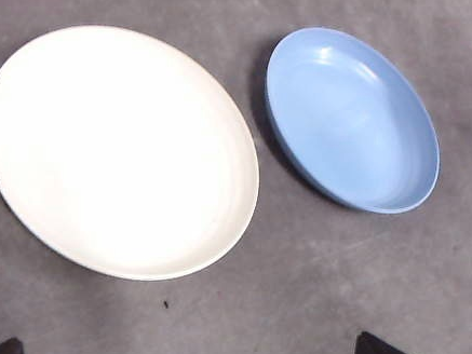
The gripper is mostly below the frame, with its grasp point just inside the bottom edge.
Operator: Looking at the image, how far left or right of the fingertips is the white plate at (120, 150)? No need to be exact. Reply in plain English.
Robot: About 6 centimeters left.
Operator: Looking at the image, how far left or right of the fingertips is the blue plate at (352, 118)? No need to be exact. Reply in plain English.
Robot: About 16 centimeters right.
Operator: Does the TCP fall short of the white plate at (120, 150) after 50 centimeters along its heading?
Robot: nope
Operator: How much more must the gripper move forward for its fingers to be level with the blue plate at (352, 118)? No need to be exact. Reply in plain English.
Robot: Something like 40 centimeters.
